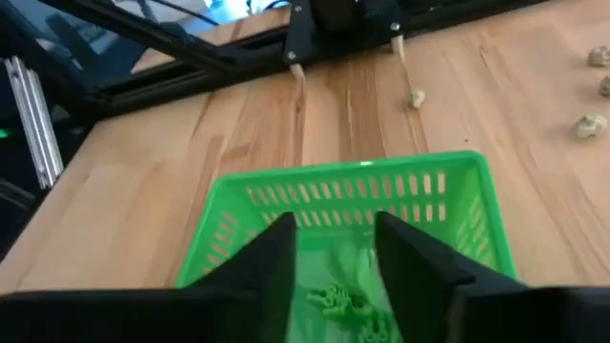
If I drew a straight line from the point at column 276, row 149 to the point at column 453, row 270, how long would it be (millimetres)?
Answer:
About 226 millimetres
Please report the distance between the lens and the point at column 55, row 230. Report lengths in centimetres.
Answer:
About 30.8 centimetres
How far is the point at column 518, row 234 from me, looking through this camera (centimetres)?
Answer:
About 17.2 centimetres
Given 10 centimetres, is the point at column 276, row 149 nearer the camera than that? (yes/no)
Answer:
No
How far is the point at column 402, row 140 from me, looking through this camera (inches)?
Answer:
About 9.4 inches
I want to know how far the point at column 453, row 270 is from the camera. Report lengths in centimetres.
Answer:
About 6.5 centimetres
